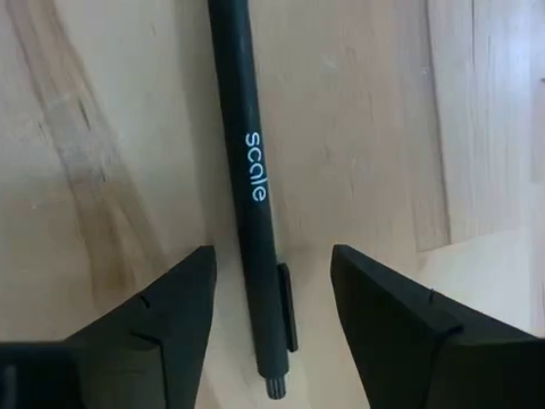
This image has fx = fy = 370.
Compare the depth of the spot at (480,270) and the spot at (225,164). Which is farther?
the spot at (480,270)
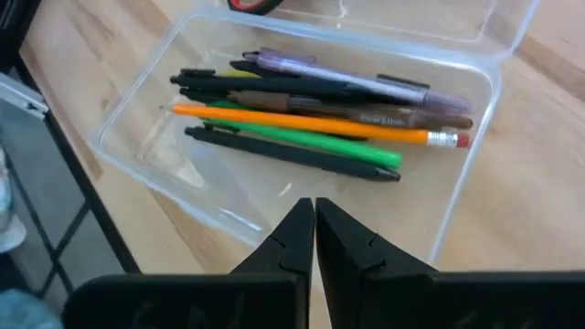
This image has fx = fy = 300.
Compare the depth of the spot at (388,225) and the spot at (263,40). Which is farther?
the spot at (263,40)
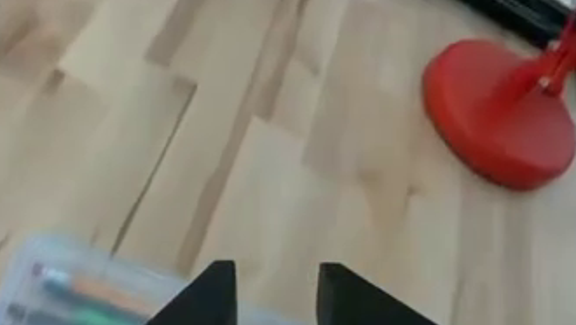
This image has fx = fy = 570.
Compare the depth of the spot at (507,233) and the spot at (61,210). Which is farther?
the spot at (507,233)
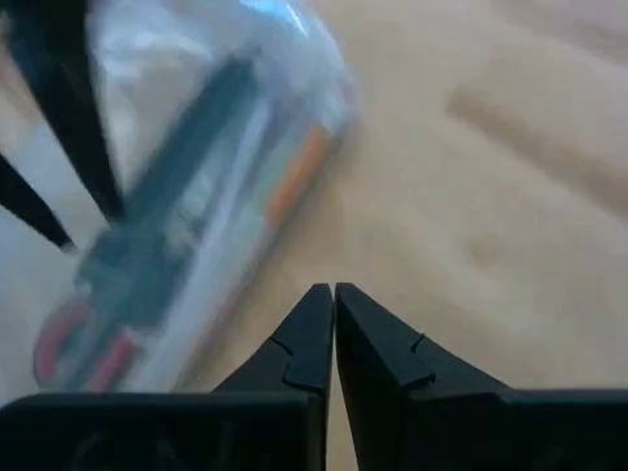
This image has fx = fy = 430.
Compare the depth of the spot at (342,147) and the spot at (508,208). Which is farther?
the spot at (342,147)
